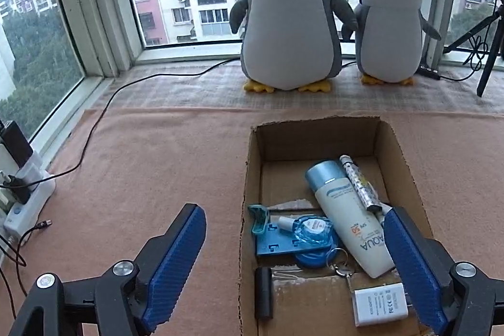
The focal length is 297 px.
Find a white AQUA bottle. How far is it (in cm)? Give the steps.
Location: (348, 219)
Opposite edges: (334, 229), (366, 208)
Size in the image = sqrt((366 - 334)**2 + (229 - 208)**2) = 38 px
Real size ~ 4.0 cm
Depth = focal length * real size / size in the image = 297 * 4.0 / 38 = 31.3 cm
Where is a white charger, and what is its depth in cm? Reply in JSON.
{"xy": [380, 305], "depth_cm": 22.2}
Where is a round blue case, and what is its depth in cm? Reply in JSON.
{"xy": [316, 259], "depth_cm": 27.5}
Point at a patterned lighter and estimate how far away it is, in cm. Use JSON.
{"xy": [358, 185], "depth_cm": 31.7}
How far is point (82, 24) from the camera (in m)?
0.49
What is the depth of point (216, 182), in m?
0.37
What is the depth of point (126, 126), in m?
0.46
